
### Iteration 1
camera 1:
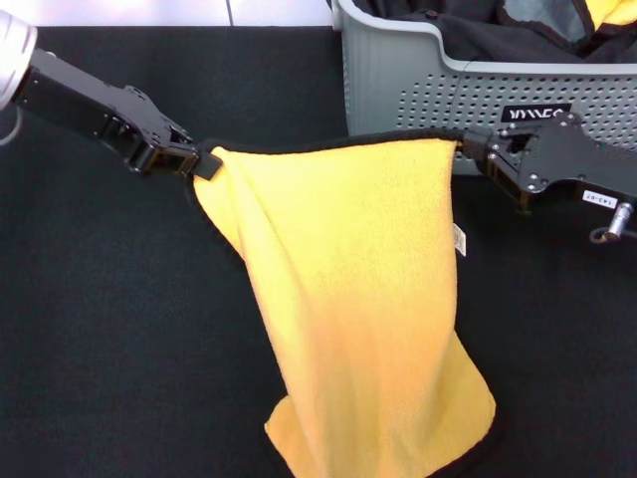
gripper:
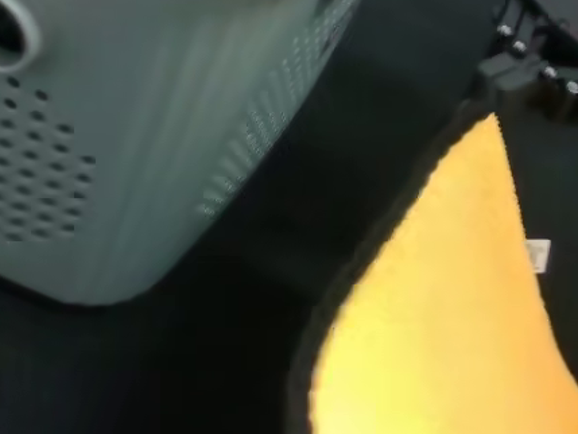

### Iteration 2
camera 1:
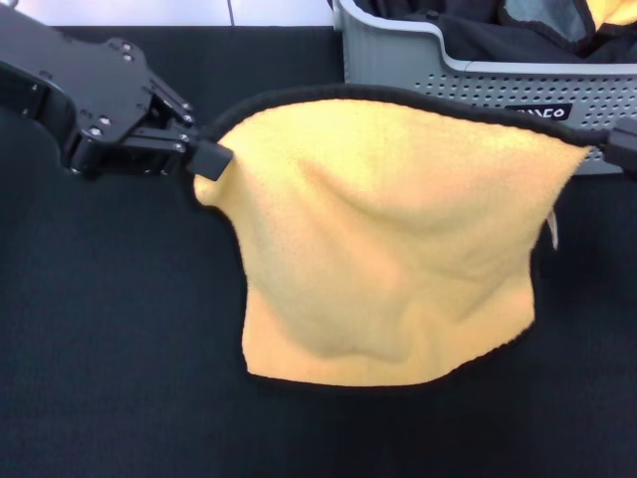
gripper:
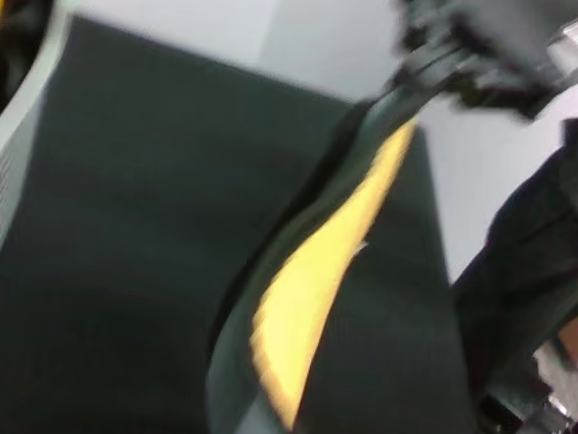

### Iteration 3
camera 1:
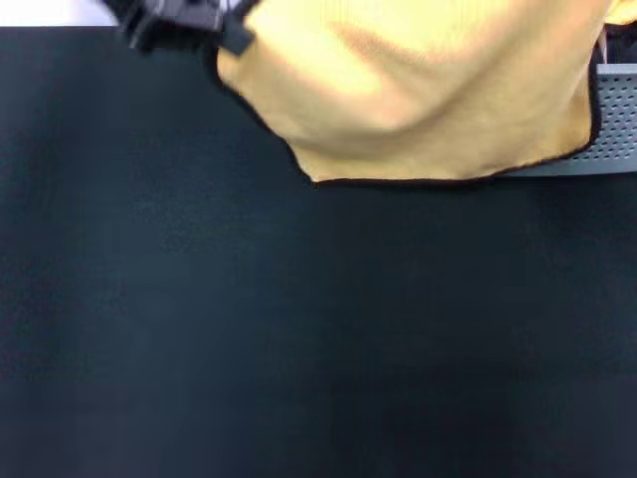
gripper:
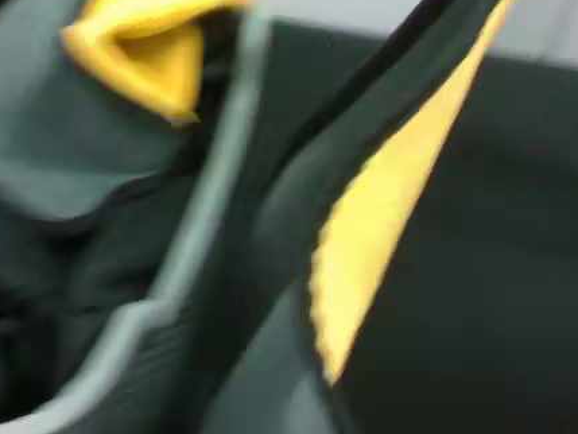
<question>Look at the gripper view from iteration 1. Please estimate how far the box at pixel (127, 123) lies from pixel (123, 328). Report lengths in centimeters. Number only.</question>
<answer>13.9</answer>
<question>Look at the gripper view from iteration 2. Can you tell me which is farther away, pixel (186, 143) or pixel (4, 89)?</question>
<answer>pixel (186, 143)</answer>
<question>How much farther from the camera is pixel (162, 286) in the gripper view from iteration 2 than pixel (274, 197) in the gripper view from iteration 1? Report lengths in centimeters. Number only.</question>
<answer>14.5</answer>
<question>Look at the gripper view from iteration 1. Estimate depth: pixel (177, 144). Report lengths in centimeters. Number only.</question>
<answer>29.0</answer>
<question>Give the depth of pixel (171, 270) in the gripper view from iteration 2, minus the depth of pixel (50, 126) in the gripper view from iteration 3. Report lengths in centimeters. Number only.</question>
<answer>21.1</answer>
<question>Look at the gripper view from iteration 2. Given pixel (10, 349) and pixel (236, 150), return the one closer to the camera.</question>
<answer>pixel (10, 349)</answer>
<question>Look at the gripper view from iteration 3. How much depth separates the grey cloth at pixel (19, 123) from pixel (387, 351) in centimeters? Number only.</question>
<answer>15.2</answer>
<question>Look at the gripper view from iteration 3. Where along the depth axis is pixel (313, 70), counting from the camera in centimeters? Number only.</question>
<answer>81.6</answer>
